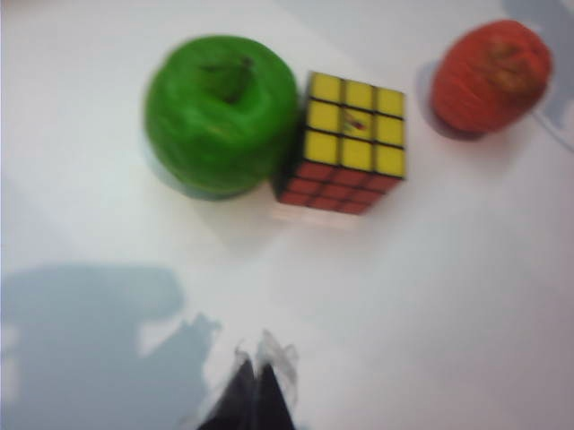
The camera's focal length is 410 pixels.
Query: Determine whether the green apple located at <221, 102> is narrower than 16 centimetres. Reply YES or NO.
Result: YES
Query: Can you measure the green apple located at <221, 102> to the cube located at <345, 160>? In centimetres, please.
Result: 6.7 centimetres
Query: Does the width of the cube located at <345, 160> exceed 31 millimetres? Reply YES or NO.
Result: YES
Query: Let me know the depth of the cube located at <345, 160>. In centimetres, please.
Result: 20.6 centimetres
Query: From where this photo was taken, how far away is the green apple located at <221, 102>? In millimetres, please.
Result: 190 millimetres
